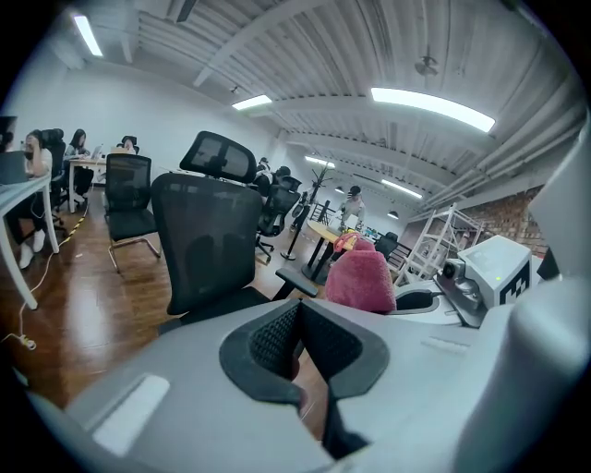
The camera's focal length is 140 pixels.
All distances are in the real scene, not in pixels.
What distance is there between the spot at (x=209, y=120) and the spot at (x=387, y=191)? Reply in plain English. Answer: Around 5.37 meters.
Tell me how far into the scene the spot at (x=358, y=317) sits, measured from the camera. Reply in plain English. Answer: The spot at (x=358, y=317) sits about 0.08 meters away.
Could you tell me how far apart the spot at (x=343, y=350) and the spot at (x=299, y=248) really are? Reply in plain English. Answer: Straight line: 2.69 meters.
